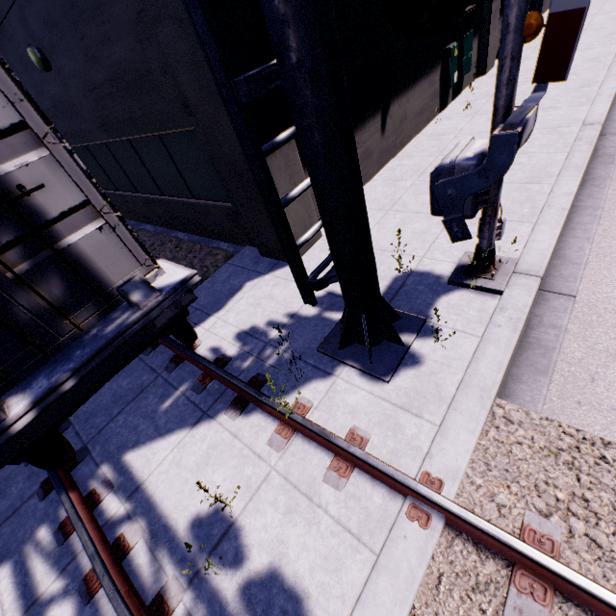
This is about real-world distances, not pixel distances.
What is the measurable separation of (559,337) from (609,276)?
4.48ft

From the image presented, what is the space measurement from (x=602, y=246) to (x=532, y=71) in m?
8.91

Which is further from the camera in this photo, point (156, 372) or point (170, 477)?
point (156, 372)

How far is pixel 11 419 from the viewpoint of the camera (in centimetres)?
271

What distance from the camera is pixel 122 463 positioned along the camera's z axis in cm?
381

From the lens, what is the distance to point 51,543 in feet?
11.0

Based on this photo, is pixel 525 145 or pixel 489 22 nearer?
pixel 525 145

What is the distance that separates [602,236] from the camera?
457 centimetres

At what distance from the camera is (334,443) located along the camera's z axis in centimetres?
308

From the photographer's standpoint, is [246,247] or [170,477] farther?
[246,247]

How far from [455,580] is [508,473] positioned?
3.17ft

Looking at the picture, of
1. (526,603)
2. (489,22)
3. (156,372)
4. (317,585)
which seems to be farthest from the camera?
(489,22)

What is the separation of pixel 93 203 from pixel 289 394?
2973mm

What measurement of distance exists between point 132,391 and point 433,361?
4308 mm

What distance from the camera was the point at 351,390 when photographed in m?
3.64

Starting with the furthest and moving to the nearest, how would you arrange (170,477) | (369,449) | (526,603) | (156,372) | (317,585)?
(156,372), (170,477), (369,449), (317,585), (526,603)

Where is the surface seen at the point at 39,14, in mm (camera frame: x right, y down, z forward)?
(-4936, -5397, 5672)

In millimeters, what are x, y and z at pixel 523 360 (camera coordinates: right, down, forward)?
(2455, 599, 3516)

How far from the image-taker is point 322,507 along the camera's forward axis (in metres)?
2.87

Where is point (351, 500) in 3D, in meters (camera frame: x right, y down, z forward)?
(0.40, 1.78, 2.84)

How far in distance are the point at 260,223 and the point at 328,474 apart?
4.22 meters

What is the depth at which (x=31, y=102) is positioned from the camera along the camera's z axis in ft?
8.45

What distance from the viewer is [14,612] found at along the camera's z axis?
2973mm
